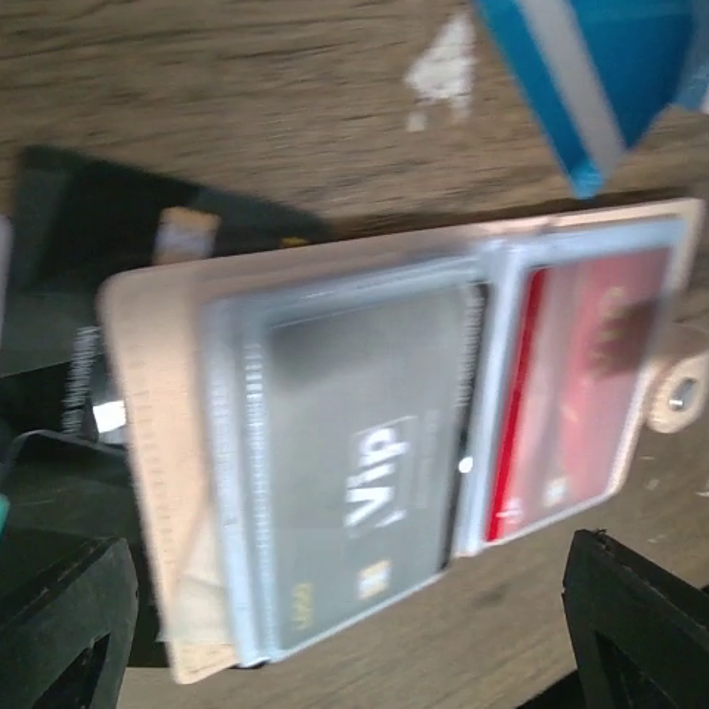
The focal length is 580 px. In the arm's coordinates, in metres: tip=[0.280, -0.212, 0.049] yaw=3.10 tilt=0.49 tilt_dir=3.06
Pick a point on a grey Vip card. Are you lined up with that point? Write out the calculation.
Grey Vip card: pixel (362, 383)
Spot straight below the gripper: (287, 480)
Gap right in the picture ≈ 0.017 m
Gap up in the picture ≈ 0.018 m
Picture right, in the arm's axes = (cos(yaw), sin(yaw)) = (cos(3.10), sin(3.10)) = (-0.999, 0.042)
Picture up, in the arm's axes = (-sin(yaw), cos(yaw)) = (-0.042, -0.999)
Move = gap right * picture right + gap up * picture up = 0.017 * (-0.999, 0.042) + 0.018 * (-0.042, -0.999) = (-0.018, -0.017) m
Goal = tip + move = (0.280, -0.212) + (-0.018, -0.017) = (0.262, -0.229) m
Distance to move = sqrt((-0.018)^2 + (-0.017)^2) = 0.025 m
Lined up (within 0.02 m)? 0.025 >= 0.02, so no
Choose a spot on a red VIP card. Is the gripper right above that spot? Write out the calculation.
Red VIP card: pixel (588, 310)
Spot straight below the gripper: (287, 480)
Gap right in the picture ≈ 0.088 m
Gap up in the picture ≈ 0.017 m
Picture right, in the arm's axes = (cos(yaw), sin(yaw)) = (cos(3.10), sin(3.10)) = (-0.999, 0.042)
Picture up, in the arm's axes = (-sin(yaw), cos(yaw)) = (-0.042, -0.999)
Move = gap right * picture right + gap up * picture up = 0.088 * (-0.999, 0.042) + 0.017 * (-0.042, -0.999) = (-0.089, -0.013) m
Goal = tip + move = (0.280, -0.212) + (-0.089, -0.013) = (0.191, -0.225) m
Distance to move = sqrt((-0.089)^2 + (-0.013)^2) = 0.090 m
Lined up (within 0.02 m)? 0.090 >= 0.02, so no
